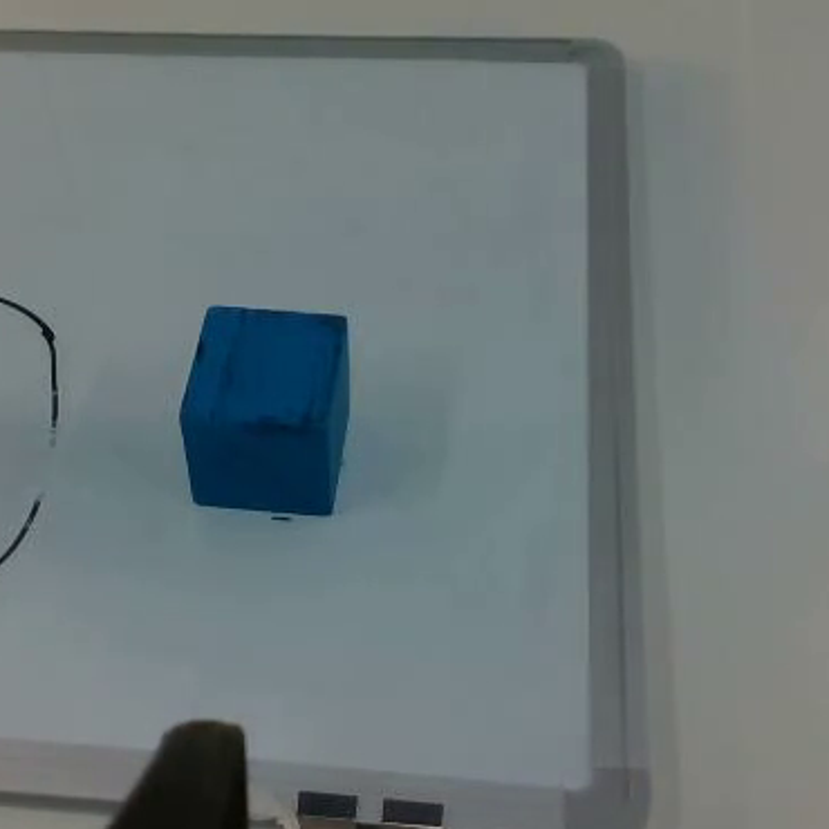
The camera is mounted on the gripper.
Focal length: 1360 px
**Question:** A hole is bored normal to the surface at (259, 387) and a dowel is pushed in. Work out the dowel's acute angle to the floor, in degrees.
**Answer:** 89°

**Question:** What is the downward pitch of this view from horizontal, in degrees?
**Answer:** 49°

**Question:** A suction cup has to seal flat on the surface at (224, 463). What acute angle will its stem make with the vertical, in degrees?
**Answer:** 86°

